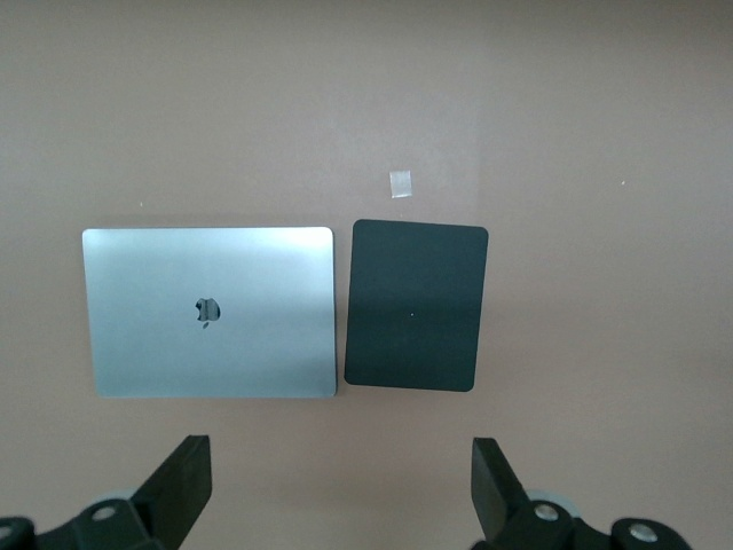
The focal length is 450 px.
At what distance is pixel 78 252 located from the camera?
0.543 metres

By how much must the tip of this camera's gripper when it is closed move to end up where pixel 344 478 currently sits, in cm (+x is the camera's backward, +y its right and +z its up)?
(-41.3, -2.4, -19.7)

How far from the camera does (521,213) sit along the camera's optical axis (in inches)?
20.99

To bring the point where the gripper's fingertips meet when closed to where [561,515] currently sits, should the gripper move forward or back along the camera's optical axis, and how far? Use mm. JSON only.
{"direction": "back", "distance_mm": 62}

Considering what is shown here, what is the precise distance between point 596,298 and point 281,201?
40.4cm

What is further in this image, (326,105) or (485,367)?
(485,367)

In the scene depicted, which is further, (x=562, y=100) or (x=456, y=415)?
(x=456, y=415)

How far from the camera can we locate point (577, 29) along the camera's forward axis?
0.505 meters

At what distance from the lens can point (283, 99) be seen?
0.518 meters

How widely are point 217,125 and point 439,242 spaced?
0.978ft

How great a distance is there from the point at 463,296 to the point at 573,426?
22.5cm

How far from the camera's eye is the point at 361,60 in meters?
0.512

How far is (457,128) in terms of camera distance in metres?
0.521

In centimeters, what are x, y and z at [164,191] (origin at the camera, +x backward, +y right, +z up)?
(-53.3, -24.8, 10.6)

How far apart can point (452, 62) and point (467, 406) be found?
1.367ft

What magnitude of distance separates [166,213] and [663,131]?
601 mm

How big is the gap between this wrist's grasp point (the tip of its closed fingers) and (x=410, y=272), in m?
0.389

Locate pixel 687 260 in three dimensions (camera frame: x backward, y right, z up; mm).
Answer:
(-540, 390, 24)

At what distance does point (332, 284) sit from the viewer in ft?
1.755

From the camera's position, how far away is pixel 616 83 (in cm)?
51.3

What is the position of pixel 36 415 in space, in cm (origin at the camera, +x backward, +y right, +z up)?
(-57.0, -43.3, -17.5)

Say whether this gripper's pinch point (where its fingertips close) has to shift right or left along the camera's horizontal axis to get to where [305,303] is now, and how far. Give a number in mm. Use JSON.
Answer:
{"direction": "left", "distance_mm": 68}

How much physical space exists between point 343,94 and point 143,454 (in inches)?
20.48

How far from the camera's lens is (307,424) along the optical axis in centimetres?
56.8
